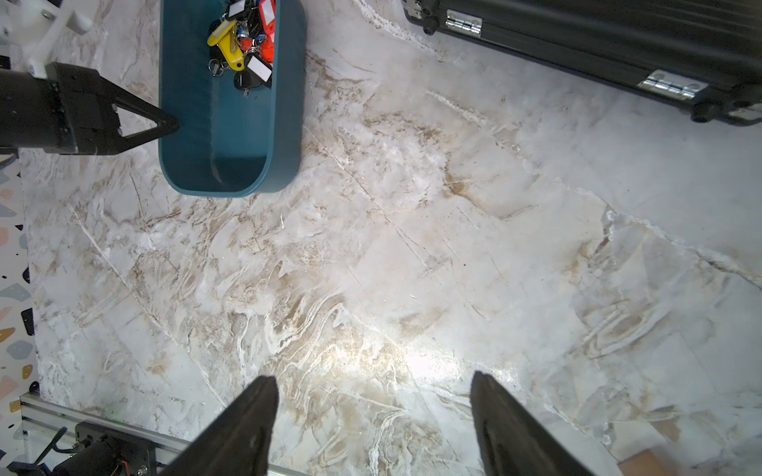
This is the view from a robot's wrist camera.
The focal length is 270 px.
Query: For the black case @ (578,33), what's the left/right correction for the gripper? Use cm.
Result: Right: 14.6 centimeters
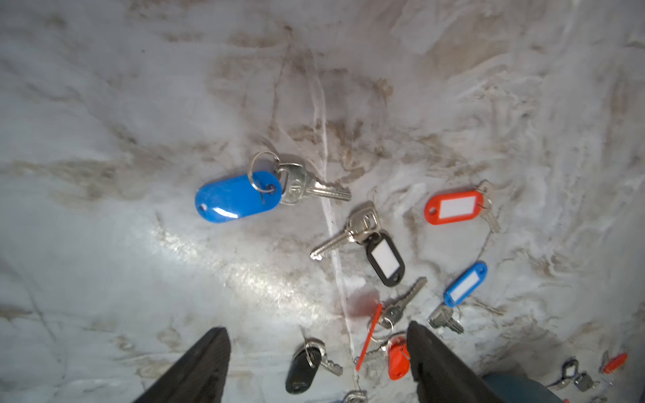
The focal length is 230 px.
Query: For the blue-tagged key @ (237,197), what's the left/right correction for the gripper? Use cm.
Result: Left: 4.4 centimeters
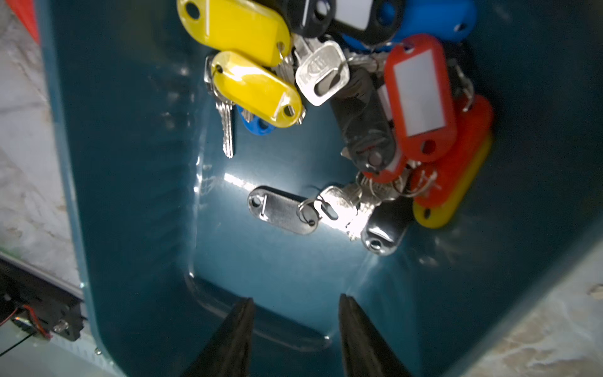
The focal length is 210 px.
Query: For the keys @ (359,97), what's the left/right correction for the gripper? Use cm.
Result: Right: 2.8 centimeters
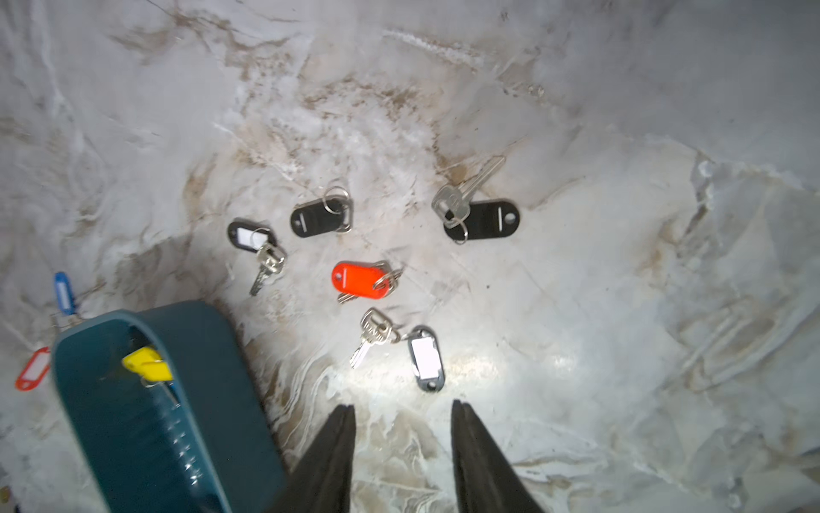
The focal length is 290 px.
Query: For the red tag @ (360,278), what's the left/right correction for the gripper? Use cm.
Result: Left: 3.5 centimeters
